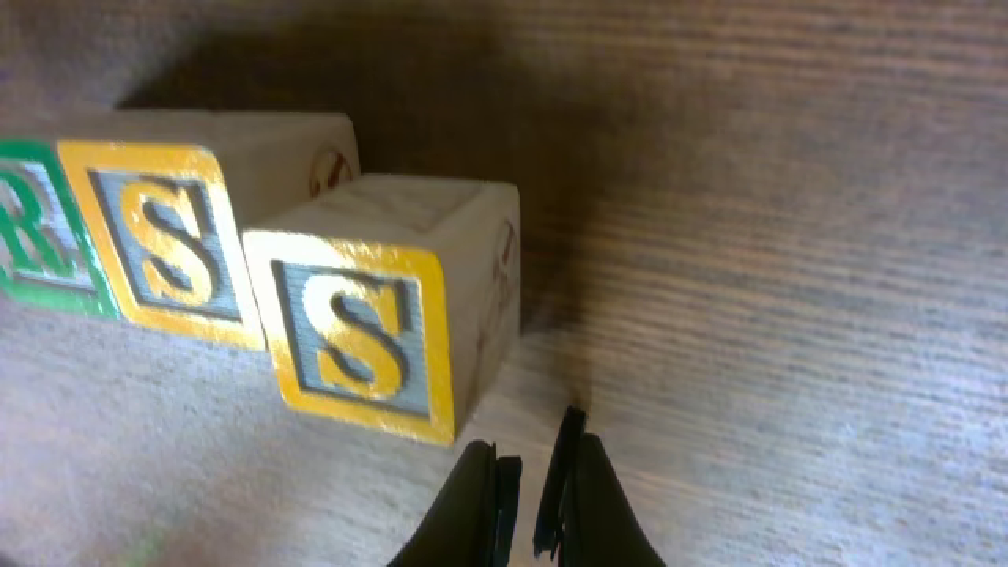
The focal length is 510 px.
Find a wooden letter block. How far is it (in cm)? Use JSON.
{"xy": [383, 265], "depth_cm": 6.0}
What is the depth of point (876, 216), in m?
0.072
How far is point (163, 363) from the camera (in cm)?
14.4
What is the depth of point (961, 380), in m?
0.077
